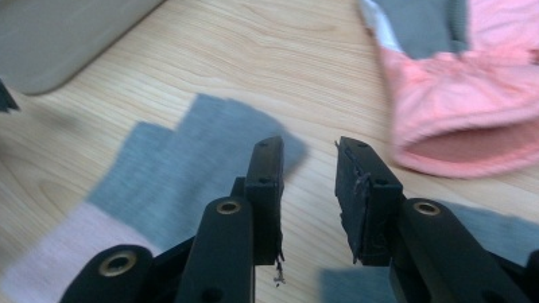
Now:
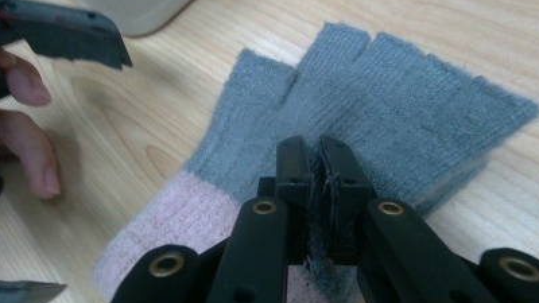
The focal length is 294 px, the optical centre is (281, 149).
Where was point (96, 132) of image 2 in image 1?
out of view
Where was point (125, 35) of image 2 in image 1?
[25, 93]
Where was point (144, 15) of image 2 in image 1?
[42, 75]
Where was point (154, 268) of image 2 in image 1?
on the gripper
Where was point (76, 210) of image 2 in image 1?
out of view
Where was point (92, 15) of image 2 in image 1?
moved
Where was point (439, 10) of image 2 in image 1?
[281, 51]
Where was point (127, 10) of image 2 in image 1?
[24, 72]
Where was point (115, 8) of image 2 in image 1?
[11, 71]
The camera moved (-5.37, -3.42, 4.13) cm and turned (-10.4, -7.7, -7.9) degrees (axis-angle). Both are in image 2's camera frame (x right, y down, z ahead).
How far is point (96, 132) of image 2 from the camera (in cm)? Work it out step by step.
In image 1: out of view, so can't triangulate
Estimated depth ≈ 18.3 cm
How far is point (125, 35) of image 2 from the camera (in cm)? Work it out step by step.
In image 1: (25, 93)
Lens distortion: small
Without the rotation = (25, 93) rotated by (10.4, 7.7, 7.9) degrees = (88, 12)
Disparity in x = 88 - 125 = -37 px
Pixels from centre = 88 - 281 = -193 px
Depth = (focal length × move right - pixels from centre × move ahead) / disparity = (294 × (-5.37) - (-193) × 4.13) / (-37) = (-1578.78 - (-797.09)) / (-37) = -781.69 / (-37) = 21.1 cm
